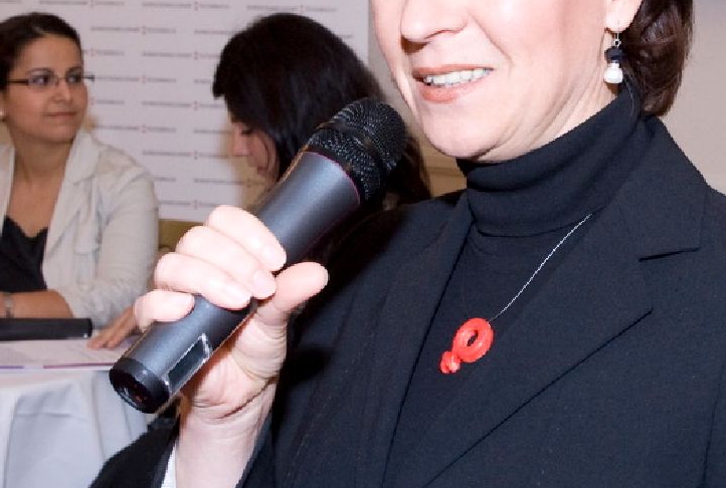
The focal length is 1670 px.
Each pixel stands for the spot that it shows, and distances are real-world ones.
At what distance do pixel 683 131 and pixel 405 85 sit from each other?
151 inches

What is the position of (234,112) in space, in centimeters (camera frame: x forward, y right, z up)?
(396, -30, 31)

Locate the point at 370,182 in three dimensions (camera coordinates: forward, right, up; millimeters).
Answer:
(1302, 6, 48)

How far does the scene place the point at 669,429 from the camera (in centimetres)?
122

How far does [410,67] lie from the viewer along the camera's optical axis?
1.32m

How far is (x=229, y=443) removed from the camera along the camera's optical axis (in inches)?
53.8

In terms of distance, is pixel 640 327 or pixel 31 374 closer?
pixel 640 327

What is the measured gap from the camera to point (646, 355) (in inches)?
49.6

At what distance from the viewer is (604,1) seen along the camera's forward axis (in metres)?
1.37

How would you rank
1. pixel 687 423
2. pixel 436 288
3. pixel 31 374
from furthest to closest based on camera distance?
pixel 31 374 > pixel 436 288 > pixel 687 423

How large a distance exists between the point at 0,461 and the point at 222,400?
6.50 ft

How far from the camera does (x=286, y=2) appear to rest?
17.1 feet

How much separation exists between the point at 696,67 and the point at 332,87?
156 centimetres

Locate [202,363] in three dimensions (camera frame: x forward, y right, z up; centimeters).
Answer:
(114, -11, -8)

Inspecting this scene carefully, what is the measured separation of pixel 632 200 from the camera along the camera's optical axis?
136 cm

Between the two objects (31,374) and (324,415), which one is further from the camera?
(31,374)

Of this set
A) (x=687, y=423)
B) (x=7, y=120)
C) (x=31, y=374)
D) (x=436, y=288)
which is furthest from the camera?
(x=7, y=120)

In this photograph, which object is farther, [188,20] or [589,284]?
[188,20]

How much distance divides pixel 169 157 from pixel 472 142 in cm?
418

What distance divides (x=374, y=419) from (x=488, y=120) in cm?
26

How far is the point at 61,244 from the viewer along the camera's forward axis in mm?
4520

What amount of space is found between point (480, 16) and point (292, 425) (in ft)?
1.38

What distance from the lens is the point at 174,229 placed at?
5.72 meters
